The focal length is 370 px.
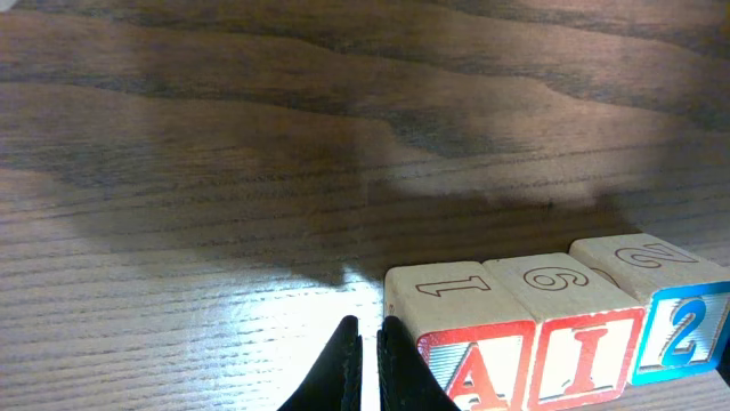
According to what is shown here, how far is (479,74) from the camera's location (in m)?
0.10

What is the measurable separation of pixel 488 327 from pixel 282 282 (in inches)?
2.18

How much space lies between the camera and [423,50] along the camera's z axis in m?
0.09

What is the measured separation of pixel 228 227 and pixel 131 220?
0.075 feet

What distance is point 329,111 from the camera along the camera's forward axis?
3.59 inches

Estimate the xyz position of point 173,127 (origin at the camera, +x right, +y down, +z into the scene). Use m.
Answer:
(-0.045, -0.018, 0.086)

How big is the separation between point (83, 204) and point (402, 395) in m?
0.08

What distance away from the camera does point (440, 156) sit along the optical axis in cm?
10.0

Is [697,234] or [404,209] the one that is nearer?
[404,209]

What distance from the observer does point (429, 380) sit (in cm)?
6.6

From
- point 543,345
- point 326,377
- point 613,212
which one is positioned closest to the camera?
point 326,377

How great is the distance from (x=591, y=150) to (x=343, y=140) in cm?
7.3

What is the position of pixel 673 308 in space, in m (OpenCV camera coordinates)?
(0.078, 0.026, 0.093)

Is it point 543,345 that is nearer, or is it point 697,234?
point 543,345

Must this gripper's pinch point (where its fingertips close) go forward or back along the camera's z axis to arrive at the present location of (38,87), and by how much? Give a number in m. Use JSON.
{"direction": "back", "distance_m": 0.017}

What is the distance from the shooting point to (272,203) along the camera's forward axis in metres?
0.10

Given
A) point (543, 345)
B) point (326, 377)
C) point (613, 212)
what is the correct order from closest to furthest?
point (326, 377)
point (543, 345)
point (613, 212)

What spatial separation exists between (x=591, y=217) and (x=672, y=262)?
2.3 cm

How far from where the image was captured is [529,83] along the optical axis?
9.8cm

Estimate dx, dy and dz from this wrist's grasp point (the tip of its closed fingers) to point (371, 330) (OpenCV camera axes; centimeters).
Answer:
(0.2, 0.5, 1.9)

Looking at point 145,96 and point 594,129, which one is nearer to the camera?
point 145,96

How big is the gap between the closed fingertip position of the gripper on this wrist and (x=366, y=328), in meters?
0.02

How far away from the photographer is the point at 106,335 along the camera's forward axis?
3.91 inches

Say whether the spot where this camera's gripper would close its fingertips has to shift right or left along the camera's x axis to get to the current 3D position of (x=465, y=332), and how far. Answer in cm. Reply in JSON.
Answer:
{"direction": "right", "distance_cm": 2.3}

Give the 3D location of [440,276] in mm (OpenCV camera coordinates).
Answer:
(20, 20, 103)

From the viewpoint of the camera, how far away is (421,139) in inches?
3.86

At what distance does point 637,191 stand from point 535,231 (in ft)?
0.12
